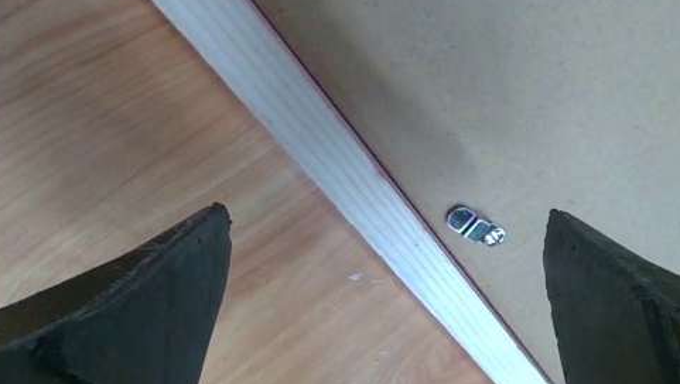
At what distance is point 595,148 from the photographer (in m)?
0.188

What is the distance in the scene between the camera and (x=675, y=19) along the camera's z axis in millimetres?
167

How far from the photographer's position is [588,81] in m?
0.173

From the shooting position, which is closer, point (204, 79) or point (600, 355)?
point (600, 355)

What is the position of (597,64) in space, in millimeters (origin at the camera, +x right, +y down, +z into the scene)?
(75, -37, 170)

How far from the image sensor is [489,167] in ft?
0.598

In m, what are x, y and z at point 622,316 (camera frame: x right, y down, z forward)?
(0.046, 0.020, 0.096)

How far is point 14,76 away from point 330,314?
115 mm

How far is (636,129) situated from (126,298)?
16.2cm

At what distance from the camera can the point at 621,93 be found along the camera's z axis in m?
0.178

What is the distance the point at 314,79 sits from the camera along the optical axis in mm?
153

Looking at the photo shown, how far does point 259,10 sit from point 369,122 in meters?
0.042

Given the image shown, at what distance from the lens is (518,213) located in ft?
0.644

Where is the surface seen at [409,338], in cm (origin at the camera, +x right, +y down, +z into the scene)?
(2.5, 5.2, 22.0)

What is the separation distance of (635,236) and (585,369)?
12.0 centimetres

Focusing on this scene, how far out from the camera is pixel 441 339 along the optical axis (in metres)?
0.225

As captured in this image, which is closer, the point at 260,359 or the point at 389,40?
the point at 389,40

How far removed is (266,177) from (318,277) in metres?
0.042

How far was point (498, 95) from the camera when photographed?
16.8cm

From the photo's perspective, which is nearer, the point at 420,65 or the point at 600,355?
the point at 600,355

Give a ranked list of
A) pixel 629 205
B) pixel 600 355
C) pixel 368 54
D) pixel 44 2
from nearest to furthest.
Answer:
pixel 600 355 < pixel 44 2 < pixel 368 54 < pixel 629 205

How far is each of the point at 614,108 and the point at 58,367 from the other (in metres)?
0.164

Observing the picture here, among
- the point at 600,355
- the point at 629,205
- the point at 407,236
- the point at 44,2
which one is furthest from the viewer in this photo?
the point at 629,205
